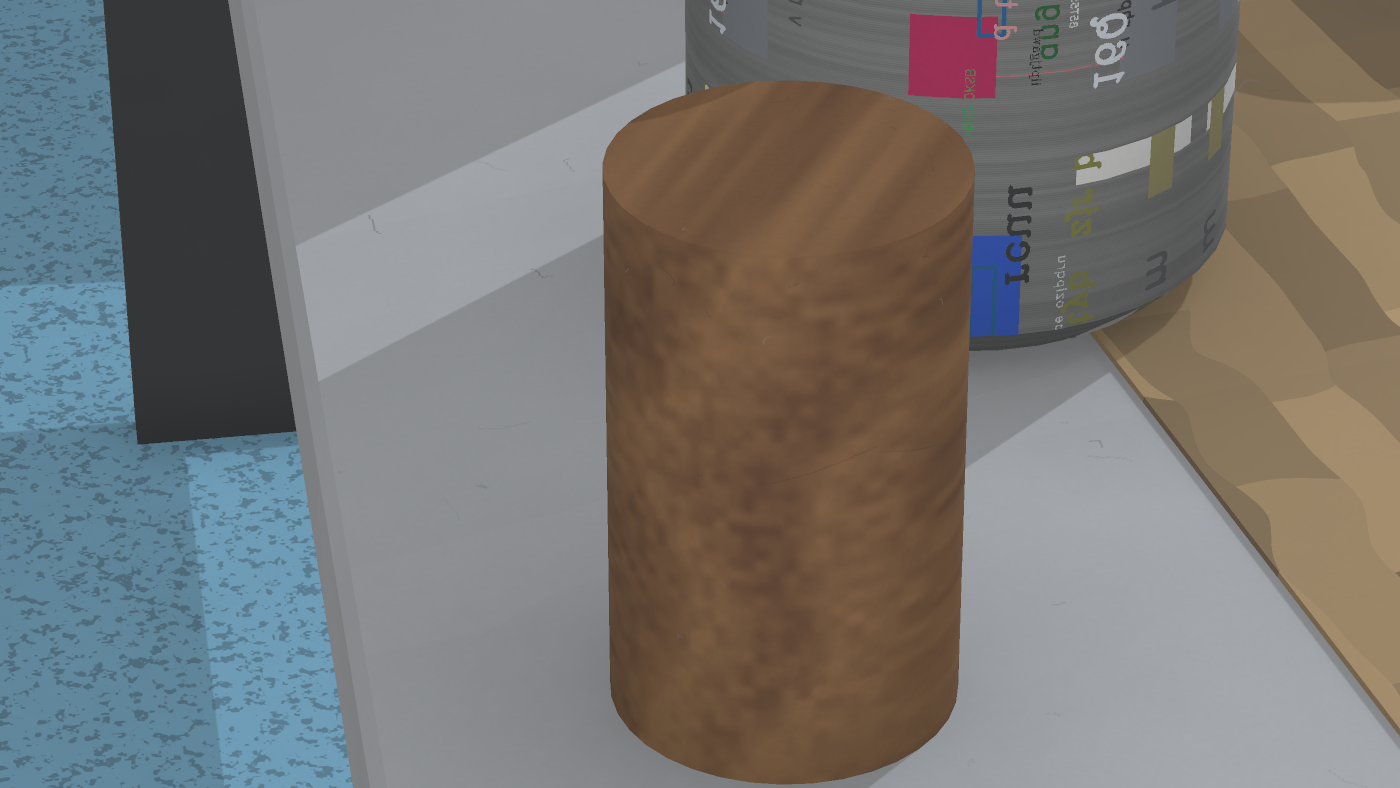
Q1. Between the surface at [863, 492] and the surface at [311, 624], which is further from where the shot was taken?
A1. The surface at [311, 624] is the more distant one.

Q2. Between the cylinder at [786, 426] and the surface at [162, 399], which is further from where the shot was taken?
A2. The surface at [162, 399] is the more distant one.

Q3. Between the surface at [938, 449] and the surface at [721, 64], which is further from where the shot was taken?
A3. The surface at [721, 64] is the more distant one.

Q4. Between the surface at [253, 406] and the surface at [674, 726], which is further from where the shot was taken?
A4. The surface at [253, 406] is the more distant one.

